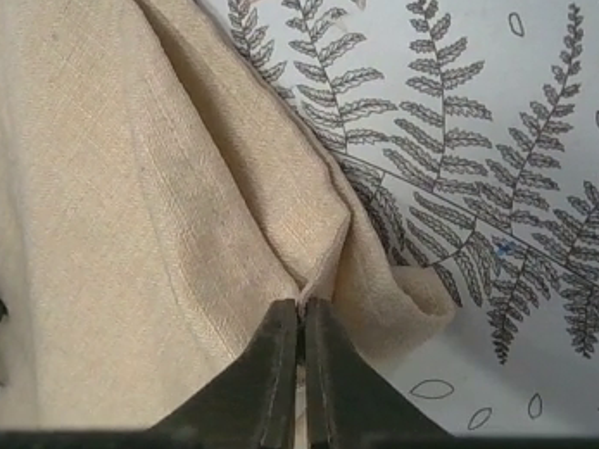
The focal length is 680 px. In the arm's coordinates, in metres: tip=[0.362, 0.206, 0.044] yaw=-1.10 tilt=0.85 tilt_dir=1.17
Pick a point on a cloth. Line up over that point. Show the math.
Cloth: at (69, 152)
Where the gripper would land: (350, 292)
Offset right in the picture ≈ -0.099 m
Offset up in the picture ≈ 0.026 m
Picture right, in the arm's axes = (cos(yaw), sin(yaw)) = (cos(-1.10), sin(-1.10)) = (0.454, -0.891)
Picture up, in the arm's axes = (-sin(yaw), cos(yaw)) = (0.891, 0.454)
Move = offset right · picture right + offset up · picture up = -0.099 · (0.454, -0.891) + 0.026 · (0.891, 0.454) = (-0.022, 0.100) m
Target = tip + move = (0.362, 0.206) + (-0.022, 0.100) = (0.340, 0.306) m
Distance to move = √((-0.022)² + 0.100²) = 0.102 m
Lined up before the move (within 0.02 m)? 0.102 ≥ 0.02, so no
